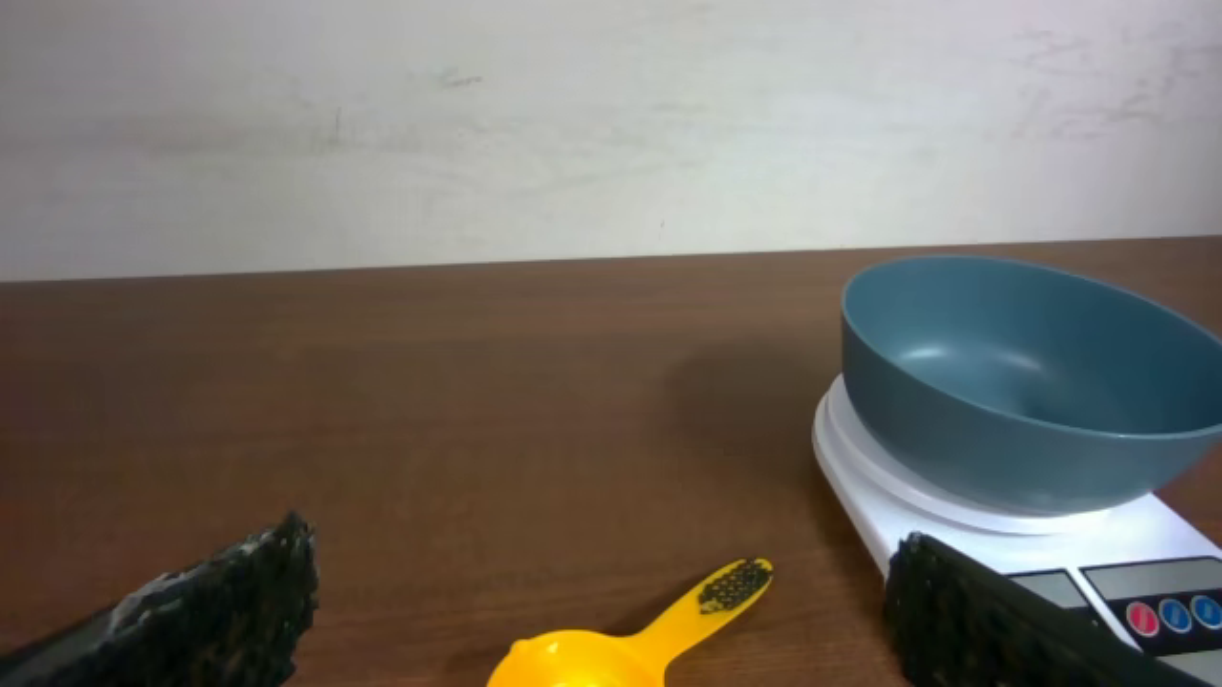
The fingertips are 16.9 cm off the table.
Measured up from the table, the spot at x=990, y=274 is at 9.8 cm.
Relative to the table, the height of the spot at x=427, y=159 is 10.3 cm.
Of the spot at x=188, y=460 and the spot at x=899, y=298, the spot at x=188, y=460 is lower.
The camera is 24.7 cm above the table.
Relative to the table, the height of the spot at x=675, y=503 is 0.0 cm.
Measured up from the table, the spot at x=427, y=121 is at 13.6 cm.
